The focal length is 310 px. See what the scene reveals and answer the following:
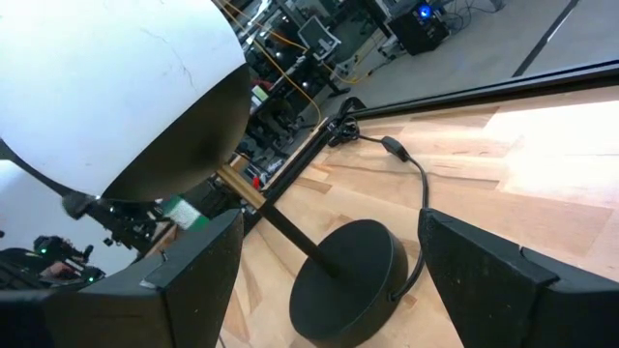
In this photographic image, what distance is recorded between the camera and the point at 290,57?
4.272 m

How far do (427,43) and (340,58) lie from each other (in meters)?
1.338

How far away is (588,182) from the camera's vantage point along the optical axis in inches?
9.75

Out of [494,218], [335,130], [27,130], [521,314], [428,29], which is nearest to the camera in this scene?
[521,314]

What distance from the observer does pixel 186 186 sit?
27.5 cm

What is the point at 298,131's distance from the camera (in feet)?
14.554

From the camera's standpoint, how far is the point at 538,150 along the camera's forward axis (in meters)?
0.305

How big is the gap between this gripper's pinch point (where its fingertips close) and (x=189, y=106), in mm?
181

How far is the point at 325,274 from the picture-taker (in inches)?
14.73

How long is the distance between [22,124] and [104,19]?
3.36 inches

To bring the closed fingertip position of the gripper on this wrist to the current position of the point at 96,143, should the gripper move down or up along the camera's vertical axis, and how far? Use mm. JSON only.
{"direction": "up", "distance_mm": 40}

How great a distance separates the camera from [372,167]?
53.4 centimetres

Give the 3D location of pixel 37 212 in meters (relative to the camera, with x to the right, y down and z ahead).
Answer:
(-1.924, 0.264, 2.210)

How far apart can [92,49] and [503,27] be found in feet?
10.622

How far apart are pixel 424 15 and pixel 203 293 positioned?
159.32 inches

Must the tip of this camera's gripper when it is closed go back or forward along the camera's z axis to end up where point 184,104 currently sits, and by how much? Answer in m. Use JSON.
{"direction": "forward", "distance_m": 0.128}

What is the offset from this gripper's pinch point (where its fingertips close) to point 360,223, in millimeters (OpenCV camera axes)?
(54, 42, 281)

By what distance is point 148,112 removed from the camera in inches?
8.76

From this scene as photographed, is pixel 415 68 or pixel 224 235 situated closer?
pixel 224 235

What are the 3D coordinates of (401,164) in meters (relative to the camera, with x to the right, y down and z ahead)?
(0.140, -0.015, 0.471)

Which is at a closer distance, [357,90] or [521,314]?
[521,314]

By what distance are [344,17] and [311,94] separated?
1253mm

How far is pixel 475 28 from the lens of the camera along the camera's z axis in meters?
3.060

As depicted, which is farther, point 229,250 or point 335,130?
point 335,130

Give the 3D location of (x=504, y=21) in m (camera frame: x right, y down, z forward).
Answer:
(1.696, -1.326, 2.695)

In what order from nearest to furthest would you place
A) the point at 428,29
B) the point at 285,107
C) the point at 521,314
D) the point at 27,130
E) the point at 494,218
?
the point at 521,314
the point at 27,130
the point at 494,218
the point at 428,29
the point at 285,107

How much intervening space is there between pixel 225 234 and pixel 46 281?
75.9 cm
